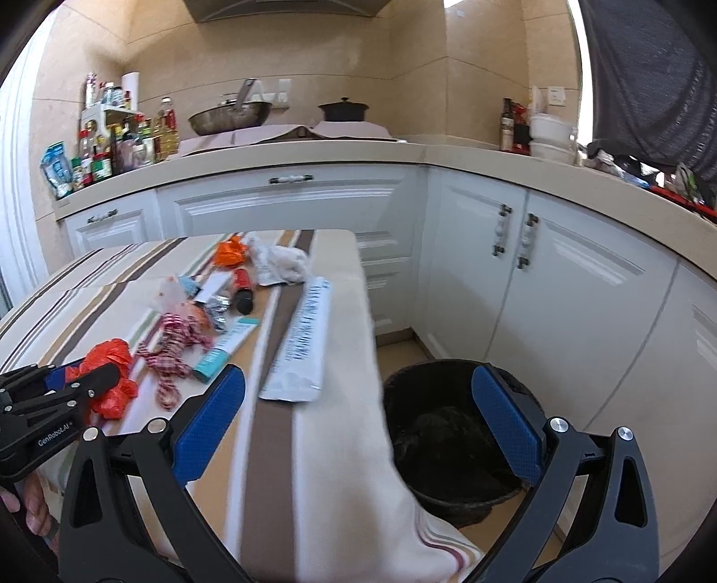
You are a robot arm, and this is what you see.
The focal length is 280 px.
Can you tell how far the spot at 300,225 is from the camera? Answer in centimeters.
75.9 centimeters
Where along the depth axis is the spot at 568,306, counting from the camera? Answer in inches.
15.9 inches
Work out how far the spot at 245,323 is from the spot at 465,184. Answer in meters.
0.624 meters
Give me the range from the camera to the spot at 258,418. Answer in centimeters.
16.0 centimeters
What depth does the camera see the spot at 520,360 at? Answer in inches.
21.4 inches
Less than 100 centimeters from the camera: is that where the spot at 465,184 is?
yes
